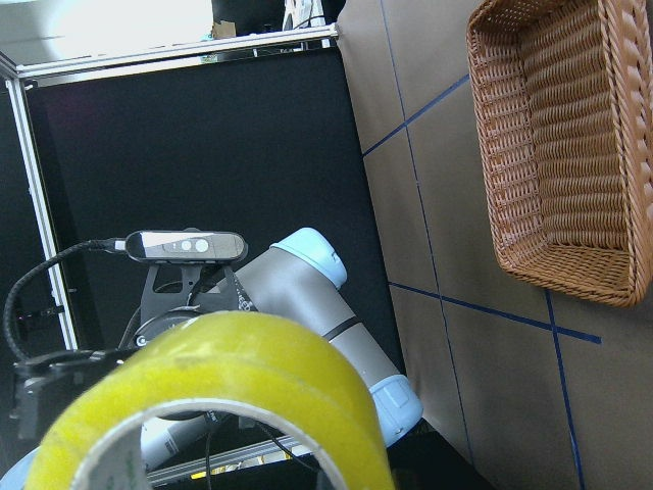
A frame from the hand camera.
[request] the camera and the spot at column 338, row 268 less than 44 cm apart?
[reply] No.
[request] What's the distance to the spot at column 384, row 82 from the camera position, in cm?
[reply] 113.3 cm.
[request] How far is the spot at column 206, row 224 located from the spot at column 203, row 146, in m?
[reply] 0.231 m.
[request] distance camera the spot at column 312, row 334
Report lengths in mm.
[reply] 144 mm.
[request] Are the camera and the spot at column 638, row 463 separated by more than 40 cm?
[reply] Yes.
